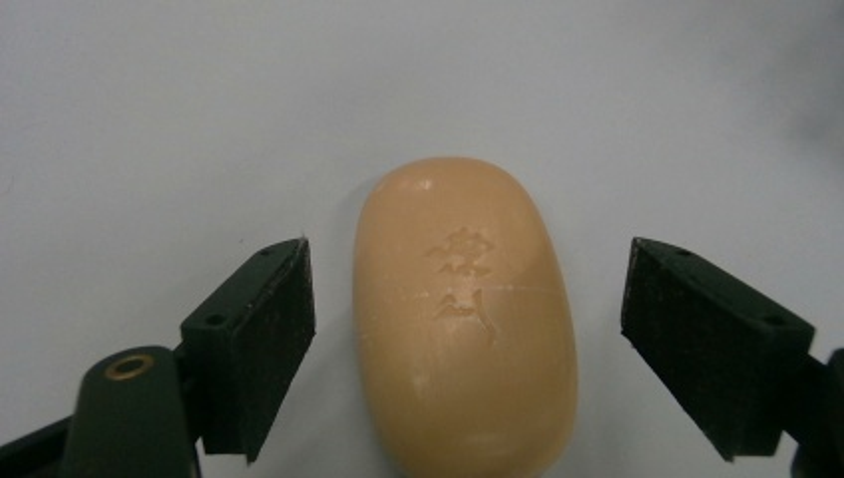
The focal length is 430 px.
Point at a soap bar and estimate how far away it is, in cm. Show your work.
Location: (468, 311)
Endpoints: (355, 317), (570, 317)
Size in pixels = 570 − 355 = 215 px
True size ≈ 5.5 cm
Distance from the camera = focal length × true size ÷ size in pixels = 430 × 5.5 ÷ 215 = 11.0 cm
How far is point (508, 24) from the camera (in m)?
0.187
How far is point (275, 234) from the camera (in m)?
0.140
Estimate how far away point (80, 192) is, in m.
0.143
